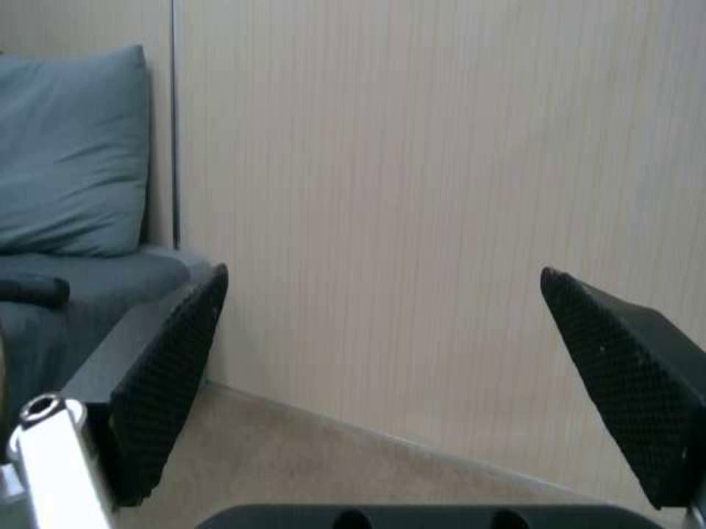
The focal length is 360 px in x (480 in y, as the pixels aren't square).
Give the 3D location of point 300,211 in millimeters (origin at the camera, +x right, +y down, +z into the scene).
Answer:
(-134, -102, 890)

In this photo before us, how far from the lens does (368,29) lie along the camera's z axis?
0.772m

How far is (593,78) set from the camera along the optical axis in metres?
0.660

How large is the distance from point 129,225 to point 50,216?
15.3cm

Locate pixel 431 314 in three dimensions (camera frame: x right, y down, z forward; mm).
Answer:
(178, 85, 828)

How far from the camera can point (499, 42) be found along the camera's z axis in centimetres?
69.9

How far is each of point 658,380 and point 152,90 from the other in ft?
3.760

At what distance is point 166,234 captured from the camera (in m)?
1.017

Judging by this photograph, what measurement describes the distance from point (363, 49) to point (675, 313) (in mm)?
739

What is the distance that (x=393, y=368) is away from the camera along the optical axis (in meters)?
0.879

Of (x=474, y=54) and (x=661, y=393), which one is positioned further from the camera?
(x=474, y=54)

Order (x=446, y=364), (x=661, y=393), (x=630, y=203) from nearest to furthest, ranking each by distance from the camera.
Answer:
(x=661, y=393) < (x=630, y=203) < (x=446, y=364)

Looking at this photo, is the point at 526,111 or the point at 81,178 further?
the point at 81,178

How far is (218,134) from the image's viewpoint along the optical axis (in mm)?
927

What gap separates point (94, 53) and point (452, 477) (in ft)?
4.192

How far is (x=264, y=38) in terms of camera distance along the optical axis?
2.783ft

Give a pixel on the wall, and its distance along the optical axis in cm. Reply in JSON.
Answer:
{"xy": [412, 220], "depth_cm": 80.8}

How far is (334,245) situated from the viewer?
876 millimetres
